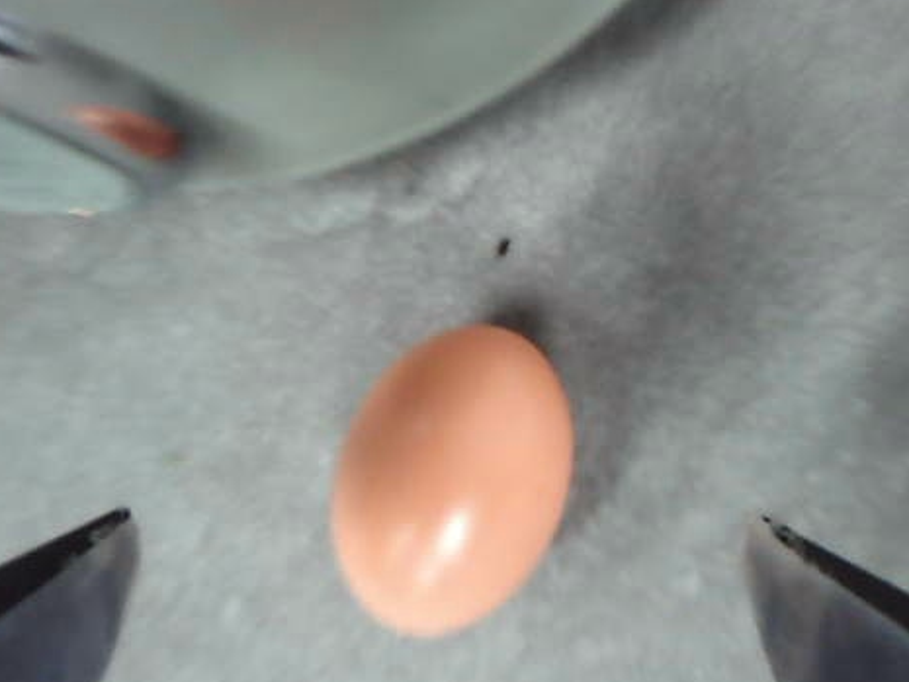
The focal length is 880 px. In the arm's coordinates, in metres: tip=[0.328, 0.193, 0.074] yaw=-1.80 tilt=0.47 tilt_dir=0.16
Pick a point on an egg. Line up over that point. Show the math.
Egg: pixel (456, 477)
Spot straight below the gripper: (475, 523)
Gap right in the image ≈ -0.003 m
Gap up in the image ≈ 0.008 m
Image right, in the arm's axes = (cos(yaw), sin(yaw)) = (cos(-1.80), sin(-1.80)) = (-0.227, -0.974)
Image up, in the arm's axes = (-sin(yaw), cos(yaw)) = (0.974, -0.227)
Move = gap right * image right + gap up * image up = -0.003 * (-0.227, -0.974) + 0.008 * (0.974, -0.227) = (0.008, 0.001) m
New position = tip + move = (0.328, 0.193) + (0.008, 0.001) = (0.336, 0.194) m
Distance to move = sqrt(0.008^2 + 0.001^2) = 0.008 m
Lined up already (within 0.02 m)? 0.008 < 0.02, so yes
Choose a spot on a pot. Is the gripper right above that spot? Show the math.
Pot: pixel (405, 18)
Spot straight below the gripper: (475, 523)
Gap right in the image ≈ -0.001 m
Gap up in the image ≈ 0.067 m
Image right, in the arm's axes = (cos(yaw), sin(yaw)) = (cos(-1.80), sin(-1.80)) = (-0.227, -0.974)
Image up, in the arm's axes = (-sin(yaw), cos(yaw)) = (0.974, -0.227)
Move = gap right * image right + gap up * image up = -0.001 * (-0.227, -0.974) + 0.067 * (0.974, -0.227) = (0.065, -0.014) m
New position = tip + move = (0.328, 0.193) + (0.065, -0.014) = (0.393, 0.179) m
Distance to move = sqrt(0.065^2 + (-0.014)^2) = 0.066 m
Lined up (within 0.02 m)? 0.066 >= 0.02, so no
